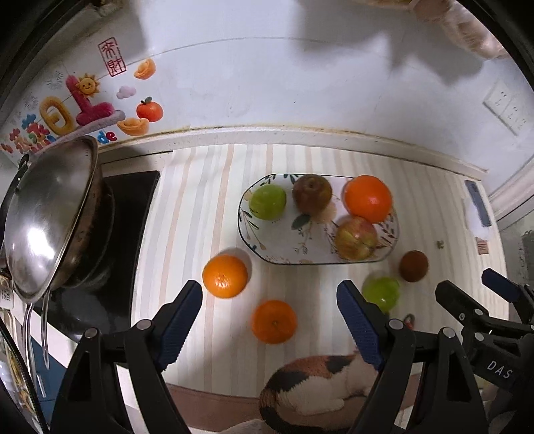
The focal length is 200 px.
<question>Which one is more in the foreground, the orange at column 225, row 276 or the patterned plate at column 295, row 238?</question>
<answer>orange</answer>
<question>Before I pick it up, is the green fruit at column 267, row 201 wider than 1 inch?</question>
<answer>yes</answer>
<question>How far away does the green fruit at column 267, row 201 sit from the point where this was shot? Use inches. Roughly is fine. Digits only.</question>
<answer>12</answer>
